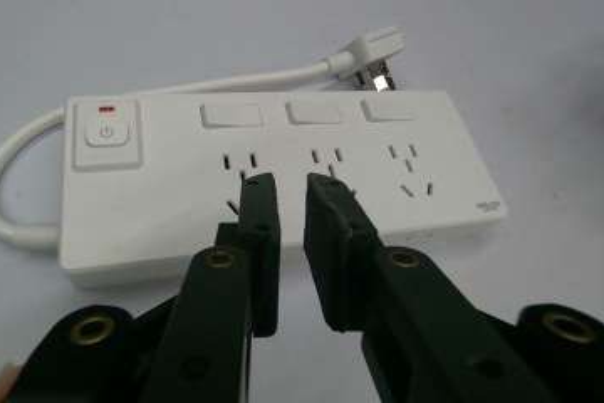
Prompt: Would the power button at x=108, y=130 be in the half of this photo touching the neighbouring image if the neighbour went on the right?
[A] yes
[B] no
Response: B

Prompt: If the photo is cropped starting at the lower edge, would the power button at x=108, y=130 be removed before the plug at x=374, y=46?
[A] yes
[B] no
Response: A

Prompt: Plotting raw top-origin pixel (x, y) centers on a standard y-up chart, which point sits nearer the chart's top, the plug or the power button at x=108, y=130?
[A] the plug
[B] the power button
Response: B

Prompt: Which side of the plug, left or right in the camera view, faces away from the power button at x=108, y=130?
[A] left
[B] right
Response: B

